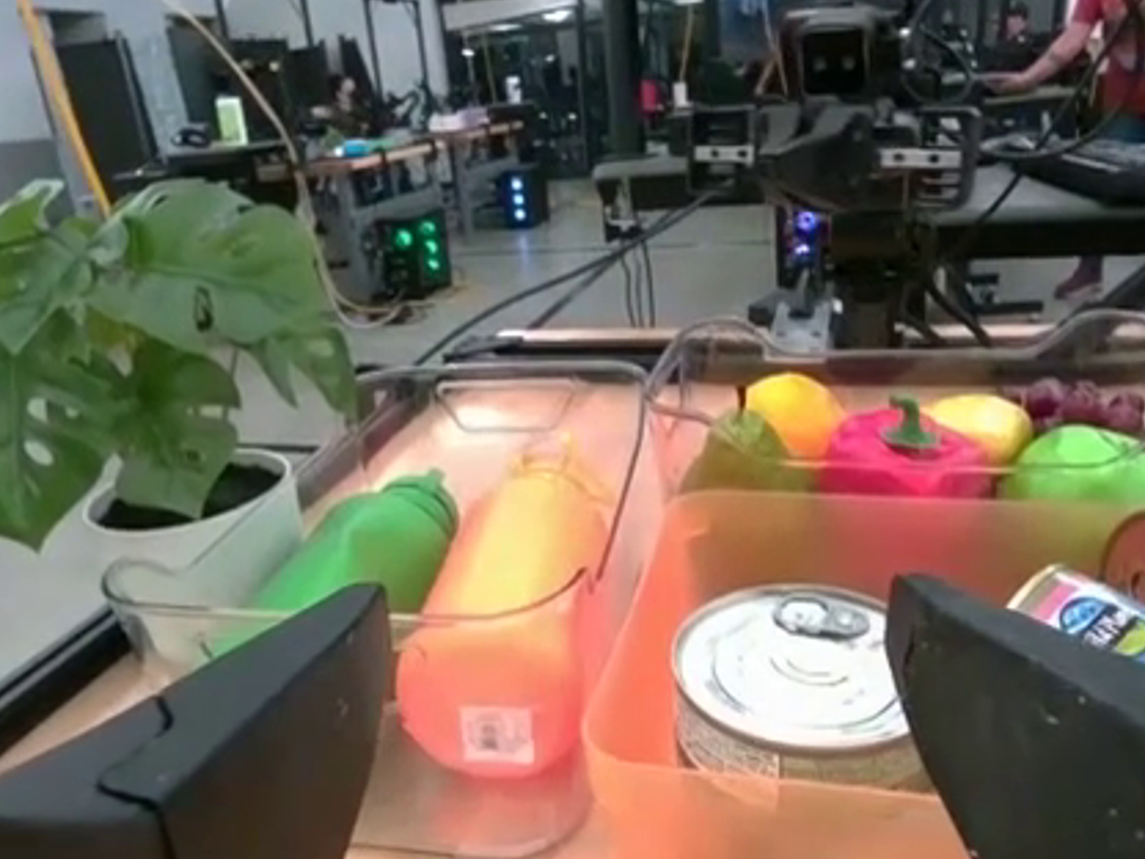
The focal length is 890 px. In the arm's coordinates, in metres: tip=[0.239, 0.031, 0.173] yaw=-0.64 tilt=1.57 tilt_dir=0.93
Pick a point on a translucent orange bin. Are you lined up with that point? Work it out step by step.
Translucent orange bin: pixel (736, 843)
Where the gripper would land if lowered straight down: below the picture
Gap right in the picture ≈ 0.031 m
Gap up in the picture ≈ 0.107 m
Picture right, in the arm's axes = (cos(yaw), sin(yaw)) = (cos(-0.64), sin(-0.64)) = (0.802, -0.597)
Picture up, in the arm's axes = (-sin(yaw), cos(yaw)) = (0.597, 0.802)
Move = gap right × picture right + gap up × picture up = 0.031 × (0.802, -0.597) + 0.107 × (0.597, 0.802) = (0.089, 0.067) m
New position = tip + move = (0.239, 0.031) + (0.089, 0.067) = (0.328, 0.098) m
Length of the move = √(0.089² + 0.067²) = 0.111 m
Lined up (within 0.02 m)? 0.111 ≥ 0.02, so no
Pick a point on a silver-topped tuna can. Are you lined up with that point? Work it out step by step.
Silver-topped tuna can: pixel (785, 689)
Where the gripper would land if lowered straight down: below the picture
Gap right in the picture ≈ 0.053 m
Gap up in the picture ≈ 0.135 m
Picture right, in the arm's axes = (cos(yaw), sin(yaw)) = (cos(-0.64), sin(-0.64)) = (0.802, -0.597)
Picture up, in the arm's axes = (-sin(yaw), cos(yaw)) = (0.597, 0.802)
Move = gap right × picture right + gap up × picture up = 0.053 × (0.802, -0.597) + 0.135 × (0.597, 0.802) = (0.123, 0.077) m
New position = tip + move = (0.239, 0.031) + (0.123, 0.077) = (0.362, 0.108) m
Length of the move = √(0.123² + 0.077²) = 0.145 m
Lined up (within 0.02 m)? 0.145 ≥ 0.02, so no
